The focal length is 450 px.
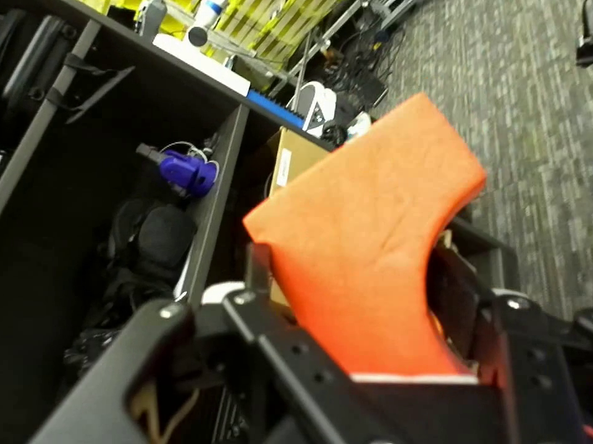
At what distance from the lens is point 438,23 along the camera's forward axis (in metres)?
2.91

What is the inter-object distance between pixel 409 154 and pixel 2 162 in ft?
4.38

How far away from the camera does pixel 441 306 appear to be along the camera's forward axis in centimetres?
15.6

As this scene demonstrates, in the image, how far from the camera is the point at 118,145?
1.30 m

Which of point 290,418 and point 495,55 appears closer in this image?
point 290,418

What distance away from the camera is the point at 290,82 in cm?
421.8

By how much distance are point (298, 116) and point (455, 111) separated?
4.402 feet

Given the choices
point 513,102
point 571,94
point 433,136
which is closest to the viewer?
point 433,136

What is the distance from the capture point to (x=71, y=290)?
1163mm

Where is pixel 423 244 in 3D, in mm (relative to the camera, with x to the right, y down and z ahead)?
(42, 7, 152)

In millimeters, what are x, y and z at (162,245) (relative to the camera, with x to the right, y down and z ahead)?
(-323, 56, 1072)

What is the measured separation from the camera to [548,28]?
6.820 feet

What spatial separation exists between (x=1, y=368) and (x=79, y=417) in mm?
1153

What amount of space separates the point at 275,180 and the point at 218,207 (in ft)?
0.57

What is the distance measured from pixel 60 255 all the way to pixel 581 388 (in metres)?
1.28

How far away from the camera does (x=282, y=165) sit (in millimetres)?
1248

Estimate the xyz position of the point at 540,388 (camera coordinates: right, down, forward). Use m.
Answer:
(0.045, 0.031, 0.087)

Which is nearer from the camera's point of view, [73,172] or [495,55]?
[73,172]

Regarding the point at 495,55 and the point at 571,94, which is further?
the point at 495,55

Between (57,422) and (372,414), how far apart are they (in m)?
0.05

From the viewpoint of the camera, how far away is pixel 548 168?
1.79m

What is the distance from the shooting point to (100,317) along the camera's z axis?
1059mm

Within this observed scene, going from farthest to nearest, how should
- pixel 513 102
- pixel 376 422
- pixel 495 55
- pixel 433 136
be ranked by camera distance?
pixel 495 55 → pixel 513 102 → pixel 433 136 → pixel 376 422
